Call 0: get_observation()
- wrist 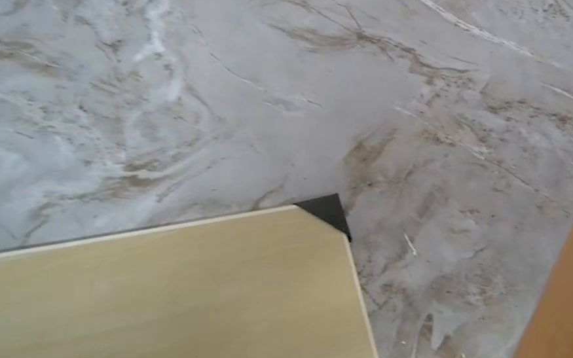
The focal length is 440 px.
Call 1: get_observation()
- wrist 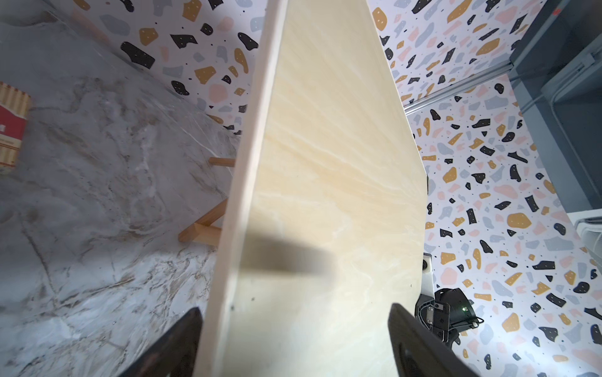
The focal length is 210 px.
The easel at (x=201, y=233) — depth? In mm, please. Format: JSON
{"value_mm": 371}
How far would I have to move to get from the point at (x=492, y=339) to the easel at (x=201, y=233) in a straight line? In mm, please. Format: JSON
{"value_mm": 991}
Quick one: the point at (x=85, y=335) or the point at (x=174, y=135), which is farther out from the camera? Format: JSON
{"value": "point at (x=174, y=135)"}
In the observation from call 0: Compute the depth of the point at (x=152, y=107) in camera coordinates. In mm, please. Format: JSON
{"value_mm": 342}
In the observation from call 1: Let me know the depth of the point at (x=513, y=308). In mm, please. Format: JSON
{"value_mm": 704}
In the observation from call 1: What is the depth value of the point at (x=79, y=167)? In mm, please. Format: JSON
{"value_mm": 281}
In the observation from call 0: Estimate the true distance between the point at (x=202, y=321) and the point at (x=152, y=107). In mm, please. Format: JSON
{"value_mm": 153}
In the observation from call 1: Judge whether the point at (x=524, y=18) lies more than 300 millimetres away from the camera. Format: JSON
{"value": true}
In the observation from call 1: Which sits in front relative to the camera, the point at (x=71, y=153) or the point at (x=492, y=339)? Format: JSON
{"value": "point at (x=71, y=153)"}
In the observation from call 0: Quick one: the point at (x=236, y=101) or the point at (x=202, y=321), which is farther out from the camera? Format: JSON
{"value": "point at (x=236, y=101)"}
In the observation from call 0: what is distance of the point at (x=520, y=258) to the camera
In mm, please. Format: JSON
{"value_mm": 303}
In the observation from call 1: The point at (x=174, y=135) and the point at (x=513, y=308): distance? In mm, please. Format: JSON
{"value_mm": 1123}
